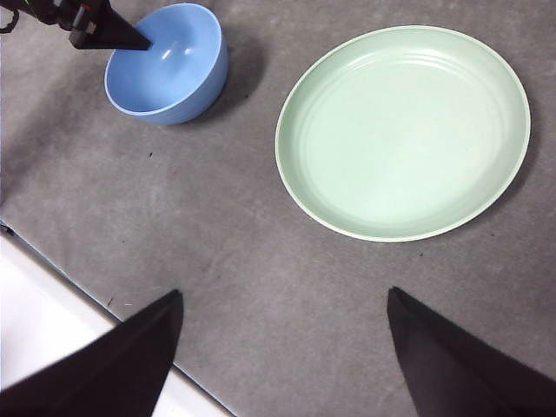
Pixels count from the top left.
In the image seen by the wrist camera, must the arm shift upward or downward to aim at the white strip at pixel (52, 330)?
Down

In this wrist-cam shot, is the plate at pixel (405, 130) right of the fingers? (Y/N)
Y

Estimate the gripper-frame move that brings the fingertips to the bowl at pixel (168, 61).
Left: 0.134 meters, up: 0.065 meters and forward: 0.383 meters

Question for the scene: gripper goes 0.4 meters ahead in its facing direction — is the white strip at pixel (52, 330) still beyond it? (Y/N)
N

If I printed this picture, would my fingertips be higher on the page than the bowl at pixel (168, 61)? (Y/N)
N

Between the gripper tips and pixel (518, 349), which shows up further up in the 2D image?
The gripper tips

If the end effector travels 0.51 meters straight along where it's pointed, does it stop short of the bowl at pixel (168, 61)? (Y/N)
N

